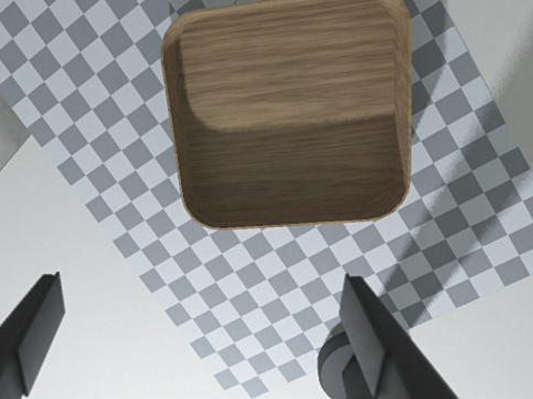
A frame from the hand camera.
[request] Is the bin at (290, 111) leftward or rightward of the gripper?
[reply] right
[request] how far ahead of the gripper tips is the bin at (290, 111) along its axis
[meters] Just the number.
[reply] 0.336
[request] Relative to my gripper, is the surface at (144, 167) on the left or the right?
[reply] left
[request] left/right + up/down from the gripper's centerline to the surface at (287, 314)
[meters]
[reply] right 0.088, then down 0.258
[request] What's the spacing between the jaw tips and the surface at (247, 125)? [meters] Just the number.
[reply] 0.348
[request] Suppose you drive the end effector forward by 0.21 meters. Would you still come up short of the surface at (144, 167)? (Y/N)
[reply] Y.
